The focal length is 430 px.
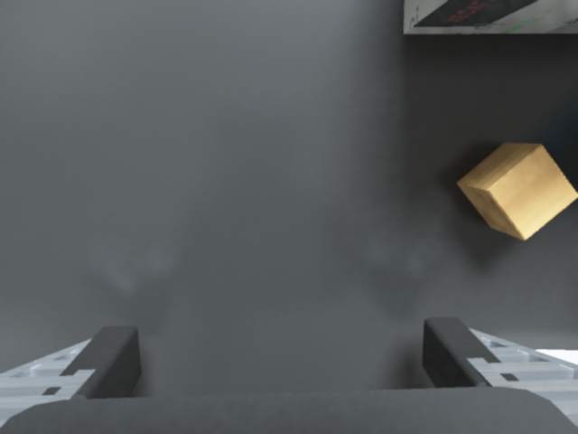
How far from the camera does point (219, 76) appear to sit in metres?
0.107

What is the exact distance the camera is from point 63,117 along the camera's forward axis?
106 millimetres

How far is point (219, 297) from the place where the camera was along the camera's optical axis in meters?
0.117

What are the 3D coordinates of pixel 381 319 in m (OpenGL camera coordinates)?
(0.026, -0.029, -0.122)

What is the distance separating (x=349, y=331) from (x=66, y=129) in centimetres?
9.1

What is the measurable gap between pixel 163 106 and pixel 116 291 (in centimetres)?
5.0

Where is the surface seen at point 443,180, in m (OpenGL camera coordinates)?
(0.041, 0.010, -0.115)

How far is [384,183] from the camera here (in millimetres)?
115

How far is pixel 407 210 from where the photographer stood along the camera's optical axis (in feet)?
0.382

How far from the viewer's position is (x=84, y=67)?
0.104 metres

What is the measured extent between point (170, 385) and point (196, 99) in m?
0.078

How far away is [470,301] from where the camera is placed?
0.402ft

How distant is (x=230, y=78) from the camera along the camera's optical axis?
0.107 meters

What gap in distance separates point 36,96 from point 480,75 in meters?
0.111
